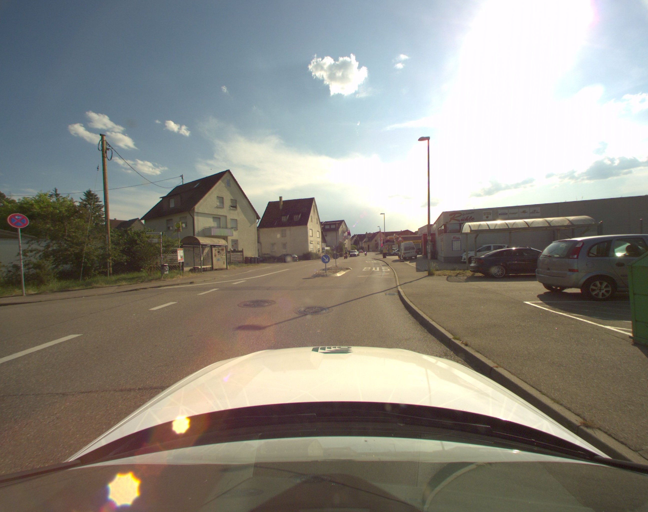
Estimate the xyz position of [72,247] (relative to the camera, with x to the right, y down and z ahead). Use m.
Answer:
(-17.03, -0.46, 16.10)

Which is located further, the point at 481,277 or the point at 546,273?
the point at 481,277

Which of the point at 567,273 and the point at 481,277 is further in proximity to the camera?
the point at 481,277

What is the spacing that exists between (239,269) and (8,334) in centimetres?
1752

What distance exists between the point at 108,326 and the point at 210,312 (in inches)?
82.3

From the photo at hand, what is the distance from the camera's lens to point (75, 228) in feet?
46.4

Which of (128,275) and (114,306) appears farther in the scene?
(128,275)

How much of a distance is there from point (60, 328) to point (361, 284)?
9.90 metres

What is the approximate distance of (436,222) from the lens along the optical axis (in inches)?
1192

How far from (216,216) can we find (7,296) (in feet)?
67.4

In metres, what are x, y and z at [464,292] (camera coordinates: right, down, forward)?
(4.54, 1.24, 8.09)

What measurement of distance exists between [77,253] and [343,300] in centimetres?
1603

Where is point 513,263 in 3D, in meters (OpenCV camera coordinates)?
(8.68, 0.41, 11.37)

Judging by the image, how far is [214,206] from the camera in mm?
29359

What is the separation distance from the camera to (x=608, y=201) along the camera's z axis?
18645mm

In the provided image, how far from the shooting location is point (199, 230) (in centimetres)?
2794

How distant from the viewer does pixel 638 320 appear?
3.42 meters

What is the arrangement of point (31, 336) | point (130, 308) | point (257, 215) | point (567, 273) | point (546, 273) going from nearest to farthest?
1. point (31, 336)
2. point (567, 273)
3. point (546, 273)
4. point (130, 308)
5. point (257, 215)

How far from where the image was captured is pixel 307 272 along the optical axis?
742 inches

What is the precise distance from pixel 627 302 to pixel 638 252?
730mm

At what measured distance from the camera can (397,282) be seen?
12141mm

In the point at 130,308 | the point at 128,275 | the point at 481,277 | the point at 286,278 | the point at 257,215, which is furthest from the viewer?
the point at 257,215

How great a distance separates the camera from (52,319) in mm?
6378
